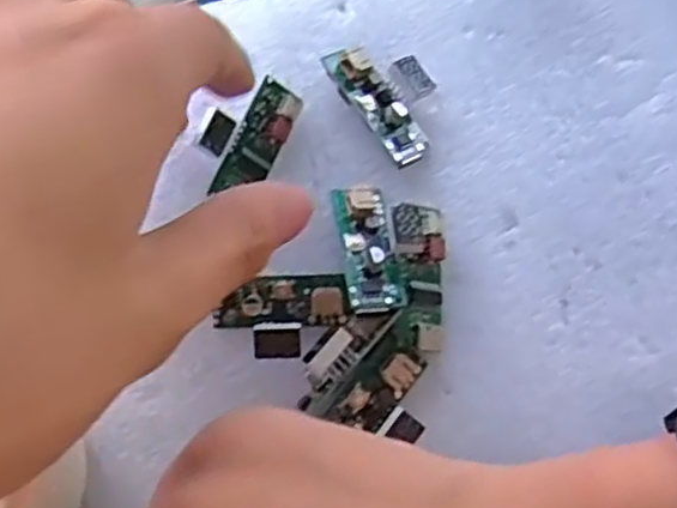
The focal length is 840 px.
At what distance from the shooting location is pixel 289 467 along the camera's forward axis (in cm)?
15.2

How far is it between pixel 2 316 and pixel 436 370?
0.133 m

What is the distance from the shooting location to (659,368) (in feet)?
0.723

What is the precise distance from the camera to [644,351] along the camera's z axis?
0.222 m

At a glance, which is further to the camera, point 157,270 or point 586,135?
point 586,135

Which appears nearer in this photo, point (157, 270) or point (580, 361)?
point (157, 270)

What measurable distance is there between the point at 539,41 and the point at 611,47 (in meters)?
0.022

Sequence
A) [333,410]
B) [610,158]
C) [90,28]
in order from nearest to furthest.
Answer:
1. [90,28]
2. [333,410]
3. [610,158]

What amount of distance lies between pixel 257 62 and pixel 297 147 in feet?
0.098

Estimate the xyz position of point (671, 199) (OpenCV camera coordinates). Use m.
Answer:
(0.094, -0.015, 0.233)

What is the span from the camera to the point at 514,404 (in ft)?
0.722

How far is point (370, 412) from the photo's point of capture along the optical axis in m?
0.216

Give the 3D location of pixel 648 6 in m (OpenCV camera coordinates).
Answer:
(0.093, -0.074, 0.246)

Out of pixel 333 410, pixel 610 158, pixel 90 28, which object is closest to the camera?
pixel 90 28

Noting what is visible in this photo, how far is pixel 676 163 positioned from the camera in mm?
235

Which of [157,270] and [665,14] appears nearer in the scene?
[157,270]

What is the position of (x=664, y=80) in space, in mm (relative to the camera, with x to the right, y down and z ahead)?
(95, -51, 241)

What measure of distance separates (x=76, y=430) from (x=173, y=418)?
0.295 ft

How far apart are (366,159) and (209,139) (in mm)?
44

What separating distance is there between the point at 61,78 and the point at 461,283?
0.435 ft

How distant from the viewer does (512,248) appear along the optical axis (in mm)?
230

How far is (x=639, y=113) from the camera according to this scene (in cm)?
24.0

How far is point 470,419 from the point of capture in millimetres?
219
